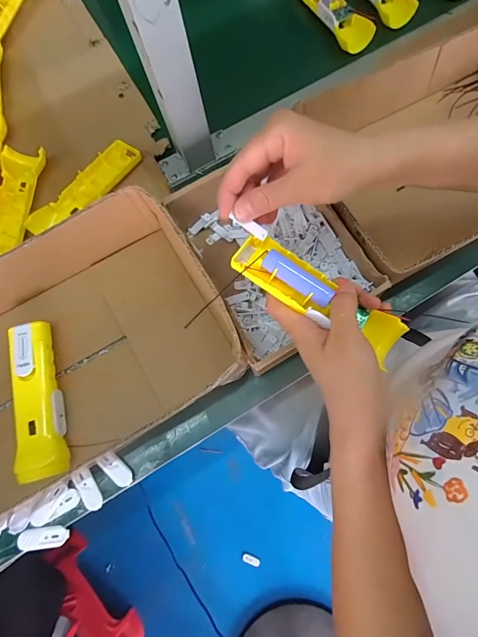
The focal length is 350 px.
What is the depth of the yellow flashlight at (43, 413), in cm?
37.8
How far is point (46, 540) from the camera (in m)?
0.37
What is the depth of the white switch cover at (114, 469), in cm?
38.7
